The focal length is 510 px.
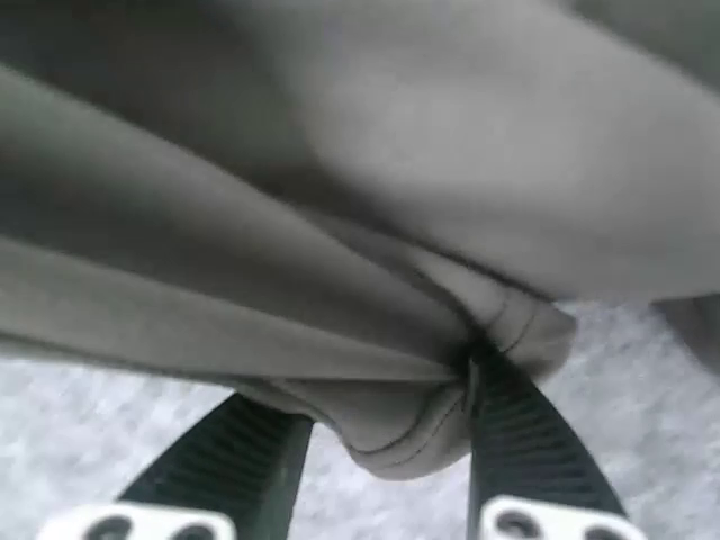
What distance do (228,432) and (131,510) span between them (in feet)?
0.08

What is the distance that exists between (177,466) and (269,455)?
0.051ft

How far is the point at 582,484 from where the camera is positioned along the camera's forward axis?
0.266ft

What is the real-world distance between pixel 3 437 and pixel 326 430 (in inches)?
3.97

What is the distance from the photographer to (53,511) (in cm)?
17.1

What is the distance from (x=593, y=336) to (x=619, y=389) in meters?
0.02

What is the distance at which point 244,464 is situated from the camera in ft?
0.29

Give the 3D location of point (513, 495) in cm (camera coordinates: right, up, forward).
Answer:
(2.2, -3.5, 7.9)

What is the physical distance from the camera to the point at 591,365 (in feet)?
0.47

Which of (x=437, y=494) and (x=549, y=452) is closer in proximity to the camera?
(x=549, y=452)

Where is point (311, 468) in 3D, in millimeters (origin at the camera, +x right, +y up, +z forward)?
(-19, -63, 162)

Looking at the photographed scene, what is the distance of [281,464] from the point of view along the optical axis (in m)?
0.09

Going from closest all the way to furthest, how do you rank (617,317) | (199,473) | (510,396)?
(199,473), (510,396), (617,317)

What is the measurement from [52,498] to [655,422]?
19.5 centimetres

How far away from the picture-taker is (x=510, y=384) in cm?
10.8

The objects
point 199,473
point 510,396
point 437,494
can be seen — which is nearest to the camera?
point 199,473

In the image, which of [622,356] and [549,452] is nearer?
[549,452]

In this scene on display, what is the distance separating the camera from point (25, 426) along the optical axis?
15.5 centimetres

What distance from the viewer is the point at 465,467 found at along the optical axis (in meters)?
0.16

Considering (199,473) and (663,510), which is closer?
(199,473)

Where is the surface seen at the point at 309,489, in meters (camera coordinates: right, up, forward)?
(-0.020, -0.072, 0.166)

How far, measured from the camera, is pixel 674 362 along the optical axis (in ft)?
0.47

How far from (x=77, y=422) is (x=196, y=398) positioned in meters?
0.04
